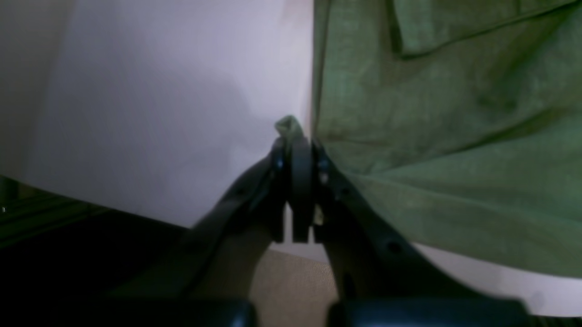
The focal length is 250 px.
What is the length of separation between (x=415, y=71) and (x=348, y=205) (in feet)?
0.412

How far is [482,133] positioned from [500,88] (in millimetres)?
29

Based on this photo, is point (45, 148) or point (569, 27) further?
point (45, 148)

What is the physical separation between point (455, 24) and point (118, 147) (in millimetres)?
270

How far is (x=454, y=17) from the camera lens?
0.467 ft

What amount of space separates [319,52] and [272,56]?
3.1 centimetres

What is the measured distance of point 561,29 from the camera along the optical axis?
0.136 m

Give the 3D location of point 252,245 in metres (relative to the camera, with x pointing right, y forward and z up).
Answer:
(-0.015, 0.083, -0.027)

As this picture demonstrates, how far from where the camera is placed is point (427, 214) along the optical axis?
17.0 centimetres

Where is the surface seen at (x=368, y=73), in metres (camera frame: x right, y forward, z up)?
(0.047, 0.161, 0.061)

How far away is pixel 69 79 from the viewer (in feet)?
0.726

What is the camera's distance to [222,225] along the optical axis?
0.068m

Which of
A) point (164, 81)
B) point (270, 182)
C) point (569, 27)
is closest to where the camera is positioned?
point (270, 182)

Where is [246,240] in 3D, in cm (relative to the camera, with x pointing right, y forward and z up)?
(-1.6, 7.7, -2.3)

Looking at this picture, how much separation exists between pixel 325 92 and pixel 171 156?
133 millimetres

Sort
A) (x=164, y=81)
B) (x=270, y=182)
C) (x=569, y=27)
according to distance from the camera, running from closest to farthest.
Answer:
(x=270, y=182), (x=569, y=27), (x=164, y=81)

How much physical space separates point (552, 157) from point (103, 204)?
13.93 inches

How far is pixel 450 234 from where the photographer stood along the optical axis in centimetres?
16.9

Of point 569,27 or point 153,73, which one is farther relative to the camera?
point 153,73

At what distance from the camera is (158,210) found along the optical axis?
21.5cm

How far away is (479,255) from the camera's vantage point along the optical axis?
0.166 meters

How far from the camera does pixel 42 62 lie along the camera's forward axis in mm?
227

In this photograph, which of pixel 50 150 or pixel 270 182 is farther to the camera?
pixel 50 150
